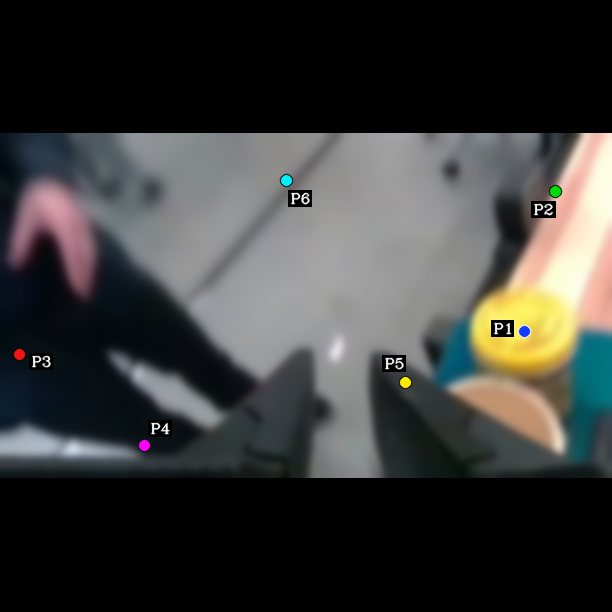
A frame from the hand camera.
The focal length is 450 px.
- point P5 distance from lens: 3 inches
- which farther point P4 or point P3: point P4
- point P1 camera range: 9 inches
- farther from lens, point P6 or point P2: point P6
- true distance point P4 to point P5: 38 inches
